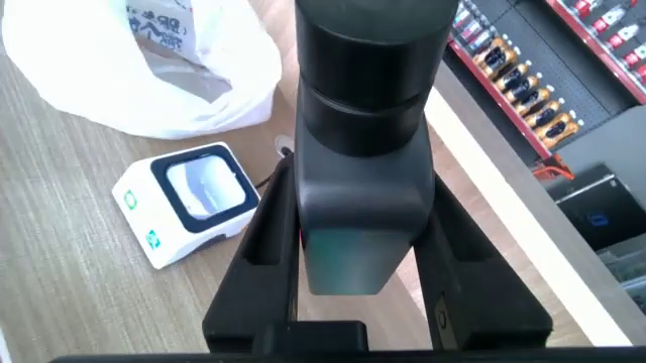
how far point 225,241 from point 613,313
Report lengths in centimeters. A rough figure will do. 41
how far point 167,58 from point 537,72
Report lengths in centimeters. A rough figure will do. 161
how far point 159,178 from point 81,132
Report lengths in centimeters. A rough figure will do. 13
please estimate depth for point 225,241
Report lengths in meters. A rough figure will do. 0.39
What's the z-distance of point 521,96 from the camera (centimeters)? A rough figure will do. 153
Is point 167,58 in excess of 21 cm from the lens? Yes
